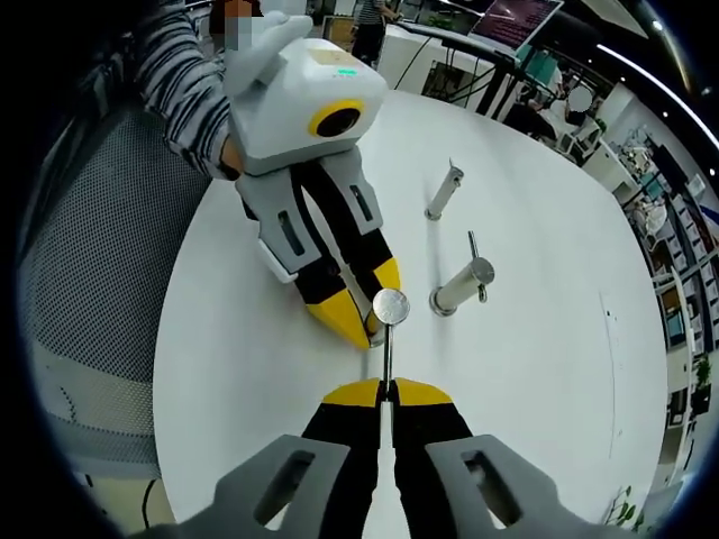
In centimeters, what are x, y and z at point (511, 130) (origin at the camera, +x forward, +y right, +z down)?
(43.3, 33.6, -35.2)

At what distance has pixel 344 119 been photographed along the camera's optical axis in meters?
0.09

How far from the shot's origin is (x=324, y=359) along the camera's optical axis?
16.2 centimetres

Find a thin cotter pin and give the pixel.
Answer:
(387, 350)

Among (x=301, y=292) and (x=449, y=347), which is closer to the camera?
(x=301, y=292)

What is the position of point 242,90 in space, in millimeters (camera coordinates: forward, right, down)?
(74, -62, -87)

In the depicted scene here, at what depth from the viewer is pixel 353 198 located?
148mm

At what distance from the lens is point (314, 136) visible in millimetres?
99

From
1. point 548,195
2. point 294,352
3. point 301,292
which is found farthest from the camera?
point 548,195

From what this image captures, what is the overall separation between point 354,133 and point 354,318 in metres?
0.11

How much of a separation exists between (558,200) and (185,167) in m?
0.59

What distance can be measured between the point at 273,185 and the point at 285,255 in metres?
0.04

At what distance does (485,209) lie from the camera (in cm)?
26.5

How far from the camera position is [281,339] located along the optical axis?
0.16 metres

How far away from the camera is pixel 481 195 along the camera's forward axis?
275 millimetres

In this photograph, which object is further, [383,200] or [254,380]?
[383,200]

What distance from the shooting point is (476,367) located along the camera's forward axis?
0.584ft

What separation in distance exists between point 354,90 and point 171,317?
213mm
